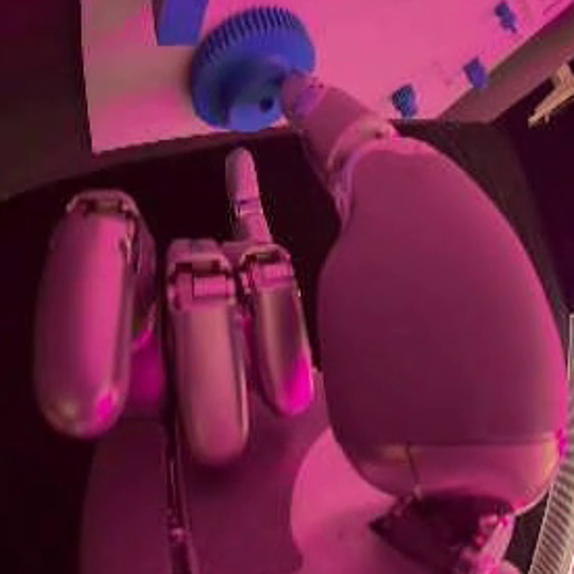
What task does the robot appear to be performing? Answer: The robot appears to be handling or reaching for parts on a pale work surface.
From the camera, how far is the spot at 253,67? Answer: Depth: 9.7 cm.
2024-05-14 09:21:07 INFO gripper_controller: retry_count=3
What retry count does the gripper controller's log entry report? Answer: The log entry reports a retry count of 3.
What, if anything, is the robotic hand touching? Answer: The thumb of the robotic hand appears to be touching a round blue object with a ridged edge.
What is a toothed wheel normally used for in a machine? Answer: Transmitting rotational motion
